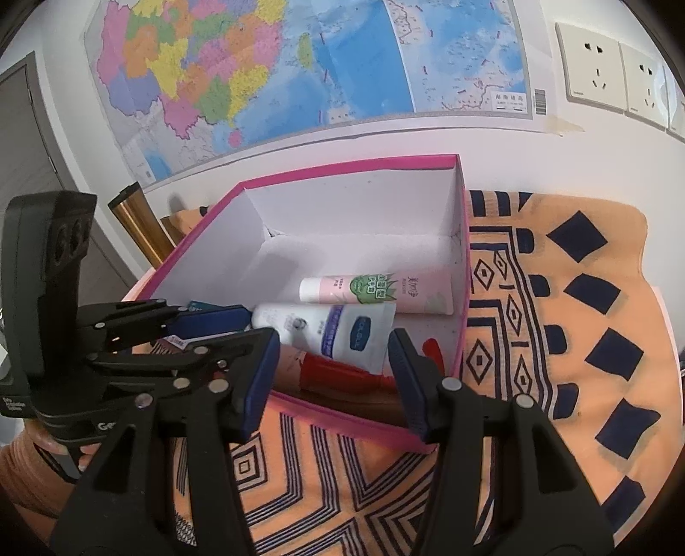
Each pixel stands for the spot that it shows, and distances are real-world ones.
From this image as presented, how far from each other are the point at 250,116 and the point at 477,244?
0.35 meters

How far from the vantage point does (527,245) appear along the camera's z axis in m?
0.24

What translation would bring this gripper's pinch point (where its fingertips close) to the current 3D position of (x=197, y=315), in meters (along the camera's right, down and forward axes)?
(-0.089, -0.006, 0.025)

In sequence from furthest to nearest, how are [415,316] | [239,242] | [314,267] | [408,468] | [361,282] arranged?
1. [239,242]
2. [314,267]
3. [361,282]
4. [415,316]
5. [408,468]

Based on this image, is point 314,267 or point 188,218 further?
point 188,218

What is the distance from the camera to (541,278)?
0.21m

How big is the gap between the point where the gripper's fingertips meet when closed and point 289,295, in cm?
18.3

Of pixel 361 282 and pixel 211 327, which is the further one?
pixel 361 282

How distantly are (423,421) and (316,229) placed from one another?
0.32 metres

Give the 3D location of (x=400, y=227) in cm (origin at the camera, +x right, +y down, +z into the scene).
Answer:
(8.2, -4.9, 30.7)

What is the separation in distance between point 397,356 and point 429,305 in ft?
0.44

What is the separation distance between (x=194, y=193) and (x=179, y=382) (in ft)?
1.75

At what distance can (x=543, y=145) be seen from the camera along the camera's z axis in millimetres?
187

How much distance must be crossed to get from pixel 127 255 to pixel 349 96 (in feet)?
4.84

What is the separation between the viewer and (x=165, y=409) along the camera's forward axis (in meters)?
0.06

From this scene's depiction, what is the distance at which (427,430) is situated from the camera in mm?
62

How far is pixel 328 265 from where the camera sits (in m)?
0.32

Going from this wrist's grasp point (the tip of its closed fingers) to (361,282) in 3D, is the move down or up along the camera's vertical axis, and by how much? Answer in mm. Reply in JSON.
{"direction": "up", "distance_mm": 23}

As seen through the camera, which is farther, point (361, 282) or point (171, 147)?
point (171, 147)

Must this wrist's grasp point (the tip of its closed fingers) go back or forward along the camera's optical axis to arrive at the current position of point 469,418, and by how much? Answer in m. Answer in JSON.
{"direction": "back", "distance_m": 0.073}

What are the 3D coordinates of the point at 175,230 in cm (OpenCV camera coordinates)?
(-38.3, -9.3, 56.1)

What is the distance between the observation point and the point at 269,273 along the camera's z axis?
1.131 feet

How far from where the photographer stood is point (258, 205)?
368 mm

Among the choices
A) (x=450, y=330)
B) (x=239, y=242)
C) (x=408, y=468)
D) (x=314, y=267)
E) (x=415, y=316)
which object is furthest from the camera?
(x=239, y=242)

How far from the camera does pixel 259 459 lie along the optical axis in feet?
0.57

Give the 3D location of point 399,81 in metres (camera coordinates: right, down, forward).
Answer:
(0.071, -0.196, 0.218)

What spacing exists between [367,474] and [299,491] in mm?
55
